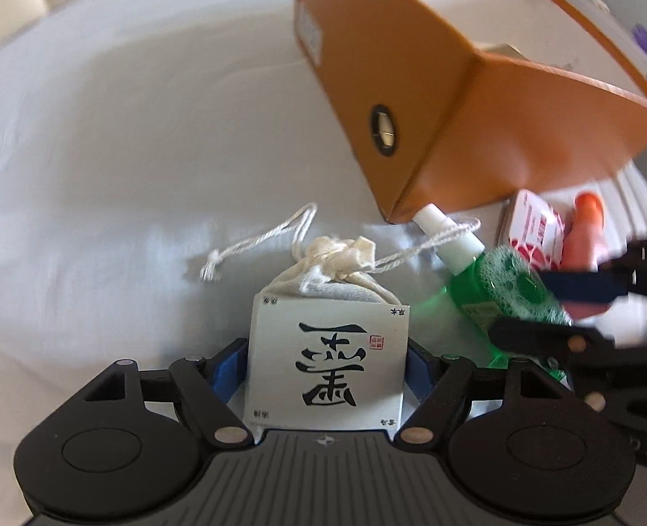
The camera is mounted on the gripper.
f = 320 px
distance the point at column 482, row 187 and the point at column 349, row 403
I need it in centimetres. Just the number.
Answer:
13.4
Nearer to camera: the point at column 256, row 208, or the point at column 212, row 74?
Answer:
point at column 256, row 208
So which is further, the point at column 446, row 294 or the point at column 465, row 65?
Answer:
point at column 446, row 294
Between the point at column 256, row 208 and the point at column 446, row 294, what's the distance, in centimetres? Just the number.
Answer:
11.6
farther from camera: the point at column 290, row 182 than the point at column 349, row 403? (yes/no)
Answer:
Yes
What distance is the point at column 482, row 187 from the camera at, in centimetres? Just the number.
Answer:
16.0
